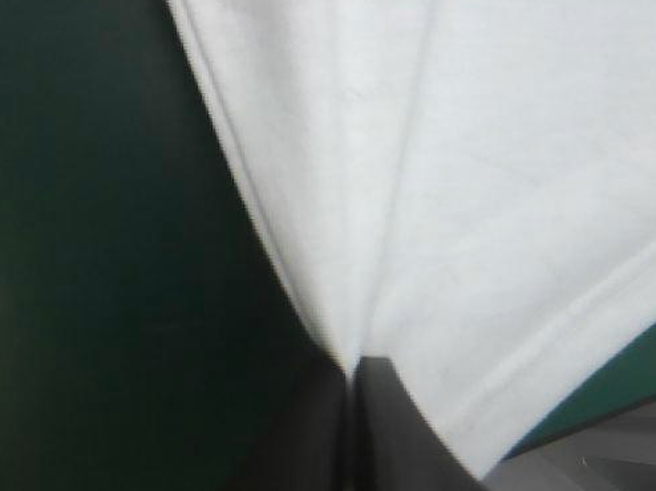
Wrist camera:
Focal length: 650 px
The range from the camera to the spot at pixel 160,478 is 0.174 meters.
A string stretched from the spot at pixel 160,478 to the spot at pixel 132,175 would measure 0.079 meters.
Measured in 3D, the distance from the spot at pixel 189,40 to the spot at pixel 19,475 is 0.115 meters.
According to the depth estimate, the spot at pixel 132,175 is 0.163 meters from the camera.
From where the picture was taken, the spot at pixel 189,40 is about 0.159 meters away.
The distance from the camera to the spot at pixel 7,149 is 0.156 meters.
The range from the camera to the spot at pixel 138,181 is 0.164 meters.
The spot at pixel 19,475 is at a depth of 0.168 meters.
